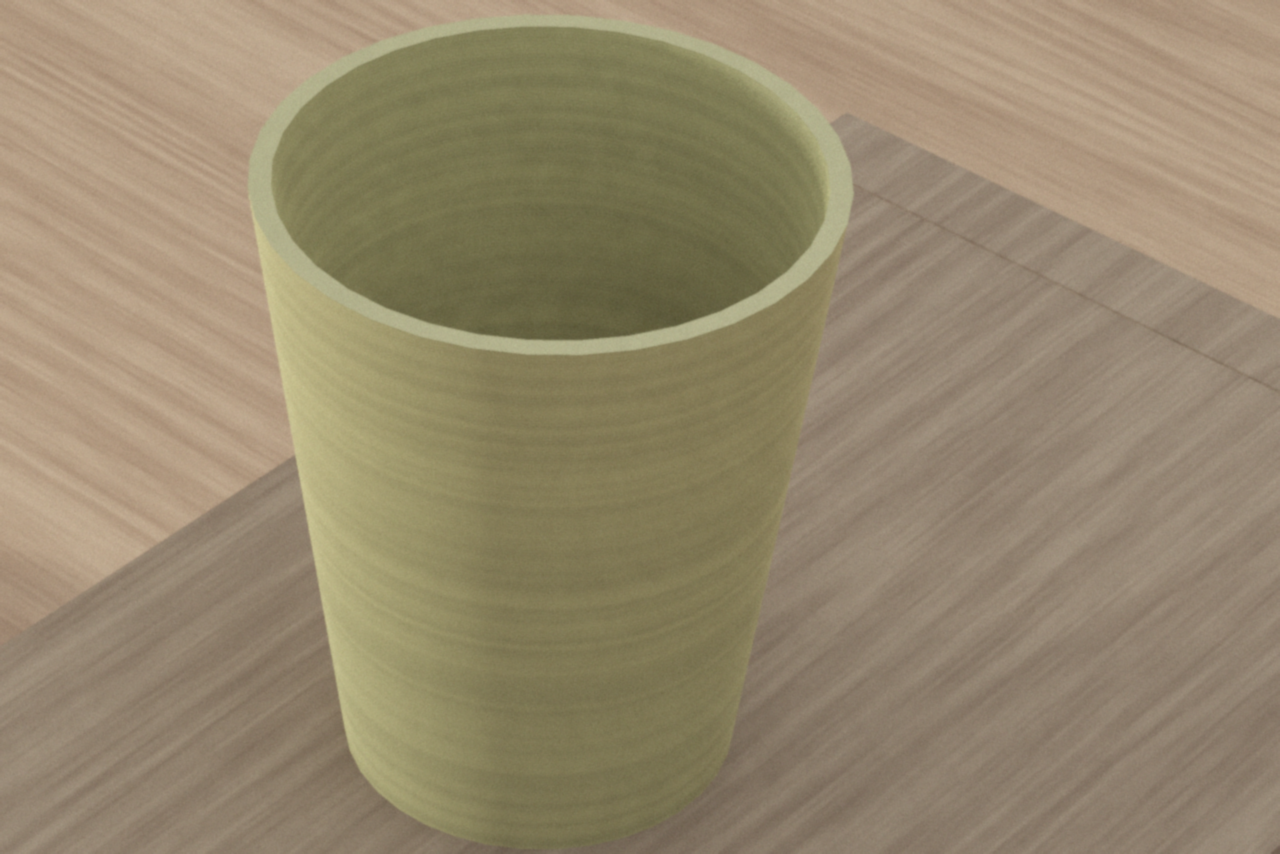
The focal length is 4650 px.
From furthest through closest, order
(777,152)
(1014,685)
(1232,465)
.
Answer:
1. (1232,465)
2. (1014,685)
3. (777,152)

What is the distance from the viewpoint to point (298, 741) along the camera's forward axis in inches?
25.92

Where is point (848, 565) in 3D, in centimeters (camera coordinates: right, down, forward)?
(3.1, 2.1, 69.4)

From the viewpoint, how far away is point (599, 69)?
2.097 ft

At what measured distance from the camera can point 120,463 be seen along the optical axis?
155.5 cm

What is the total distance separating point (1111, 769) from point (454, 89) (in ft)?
0.439

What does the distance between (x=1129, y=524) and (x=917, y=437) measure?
37mm

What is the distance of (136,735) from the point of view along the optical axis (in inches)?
25.92

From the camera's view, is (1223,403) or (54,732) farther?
(1223,403)

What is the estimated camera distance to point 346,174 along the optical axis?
63.2 cm

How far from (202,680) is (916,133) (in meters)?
1.083

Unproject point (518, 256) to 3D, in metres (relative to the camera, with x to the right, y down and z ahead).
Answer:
(-0.017, -0.024, 0.654)

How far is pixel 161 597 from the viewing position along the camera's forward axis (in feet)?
2.241

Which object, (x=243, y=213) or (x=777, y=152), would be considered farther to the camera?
(x=243, y=213)

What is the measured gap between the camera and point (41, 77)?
5.714 feet

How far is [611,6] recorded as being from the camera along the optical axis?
179.3 cm

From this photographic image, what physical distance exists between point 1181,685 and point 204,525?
14.7cm

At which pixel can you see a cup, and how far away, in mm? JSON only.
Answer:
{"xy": [545, 476], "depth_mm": 591}
